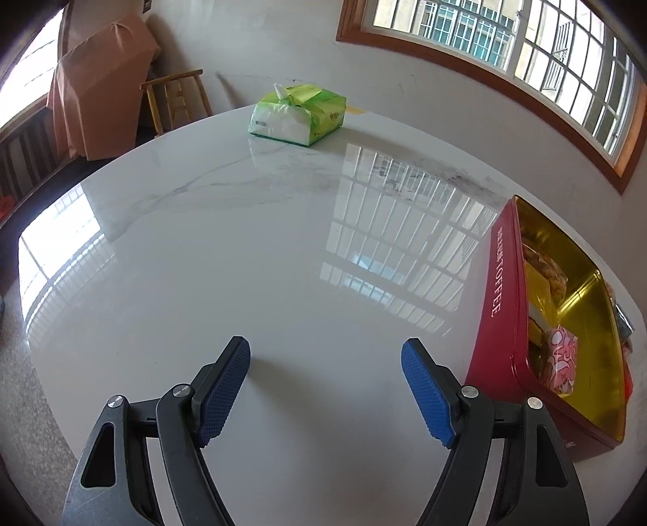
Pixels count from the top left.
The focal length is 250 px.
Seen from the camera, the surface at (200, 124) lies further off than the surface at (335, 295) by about 17.3 centimeters.
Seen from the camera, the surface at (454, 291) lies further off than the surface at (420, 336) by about 2.8 centimeters.
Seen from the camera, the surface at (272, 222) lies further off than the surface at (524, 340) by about 10.0 centimeters.
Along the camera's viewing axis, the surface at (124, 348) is 10.7 centimeters out.
